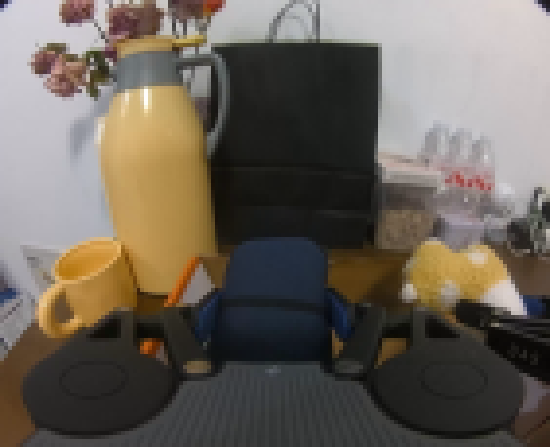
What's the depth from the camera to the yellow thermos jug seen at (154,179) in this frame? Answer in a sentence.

The depth at the yellow thermos jug seen at (154,179) is 24.9cm.

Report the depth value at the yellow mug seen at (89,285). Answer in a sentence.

The yellow mug seen at (89,285) sits 21.4cm from the camera.

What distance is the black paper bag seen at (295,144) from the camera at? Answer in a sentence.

Measured from the camera, the black paper bag seen at (295,144) is 36.4cm away.

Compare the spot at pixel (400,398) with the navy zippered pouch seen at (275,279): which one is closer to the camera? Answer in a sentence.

Weighing the spot at pixel (400,398) against the navy zippered pouch seen at (275,279) for camera distance, the nearer is the spot at pixel (400,398).

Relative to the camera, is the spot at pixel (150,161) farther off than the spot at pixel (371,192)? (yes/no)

no

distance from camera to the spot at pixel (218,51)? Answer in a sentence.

Looking through the camera, the spot at pixel (218,51) is about 31.8cm away.

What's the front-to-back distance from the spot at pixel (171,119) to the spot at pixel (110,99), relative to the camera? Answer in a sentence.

Along the optical axis, the spot at pixel (110,99) is offset behind the spot at pixel (171,119) by 20.3cm.

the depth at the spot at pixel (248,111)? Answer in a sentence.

Seen from the camera, the spot at pixel (248,111) lies at a depth of 35.3cm.

